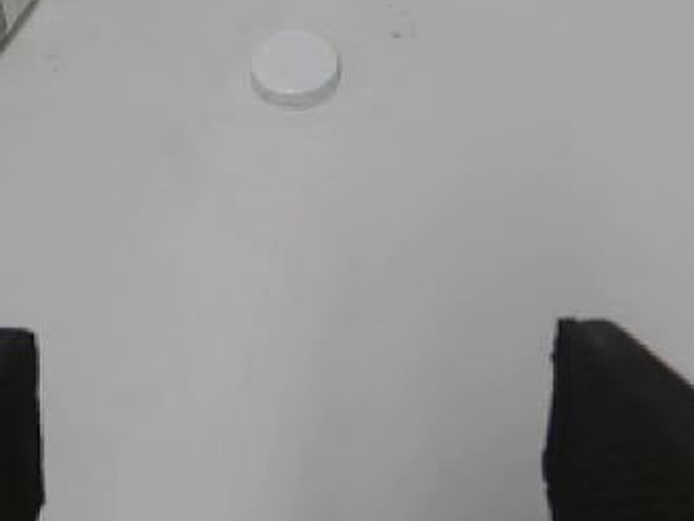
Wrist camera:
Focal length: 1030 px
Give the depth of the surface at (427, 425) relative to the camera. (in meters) Somewhere near 0.365 m.
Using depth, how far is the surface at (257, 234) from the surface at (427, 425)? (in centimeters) Just about 10.2 cm.
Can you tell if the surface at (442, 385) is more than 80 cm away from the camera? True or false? false
